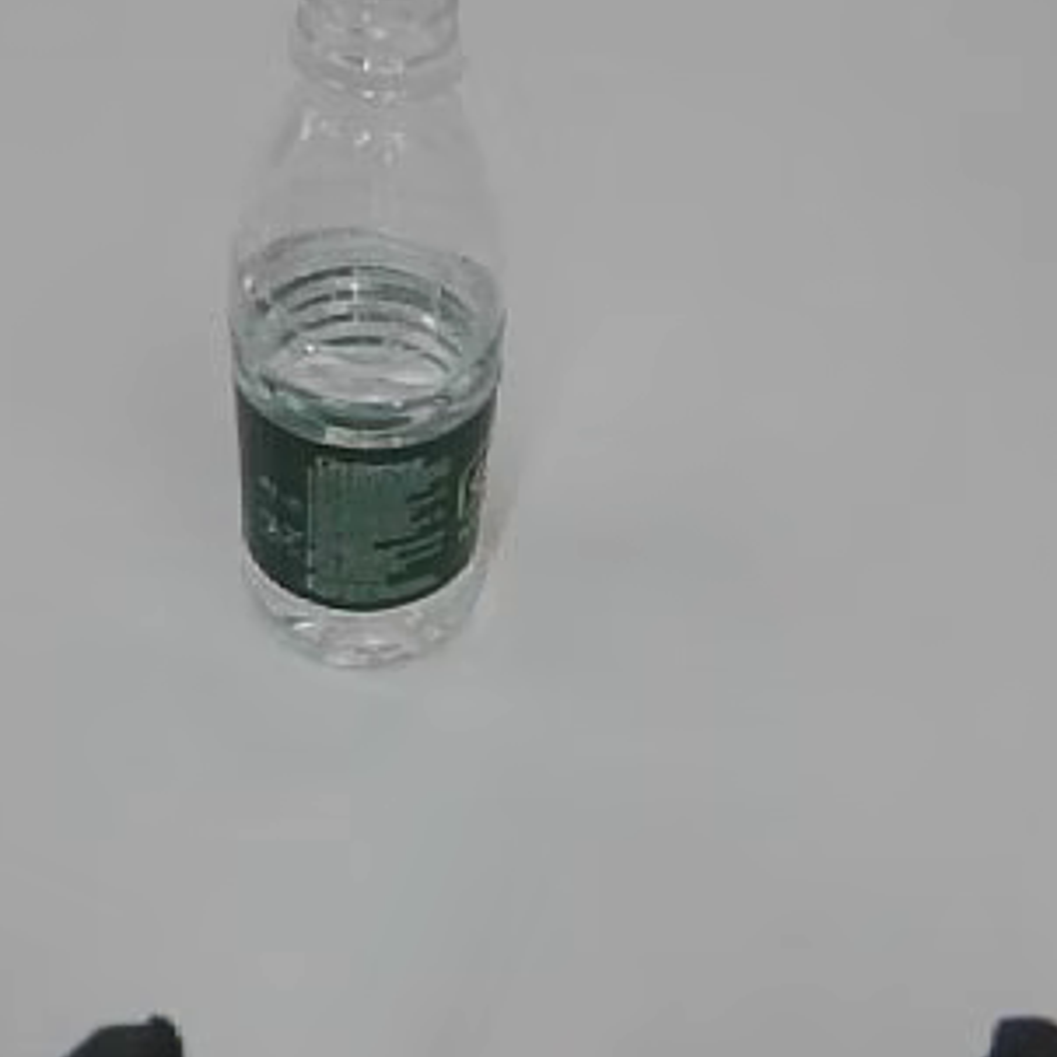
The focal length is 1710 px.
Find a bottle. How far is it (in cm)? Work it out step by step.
Position in the image: (369, 344)
Edge pixels: (232, 304), (502, 304)
Size in the image = 502 - 232 = 270 px
True size ≈ 5.7 cm
Depth = focal length * true size / size in the image = 1710 * 5.7 / 270 = 36.1 cm
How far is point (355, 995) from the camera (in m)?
0.379
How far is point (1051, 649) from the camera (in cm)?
46.7
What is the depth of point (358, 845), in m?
0.403
